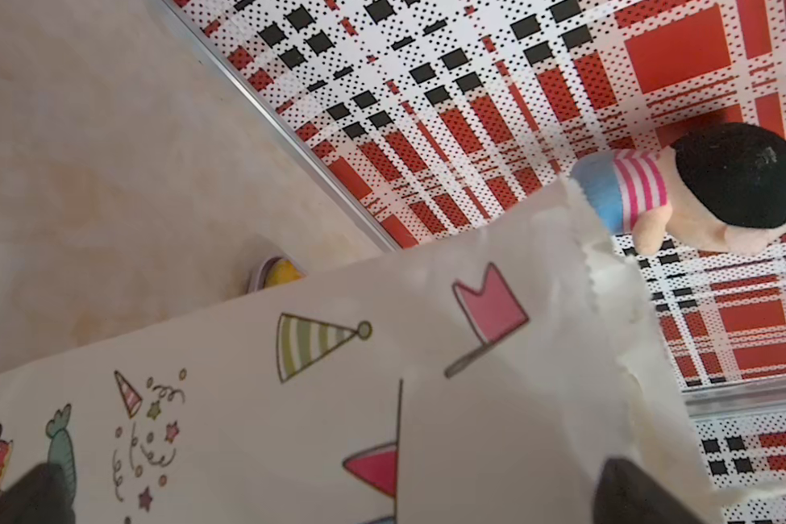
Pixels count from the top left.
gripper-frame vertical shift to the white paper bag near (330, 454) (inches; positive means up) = -0.9
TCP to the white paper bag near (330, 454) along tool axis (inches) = 1.0
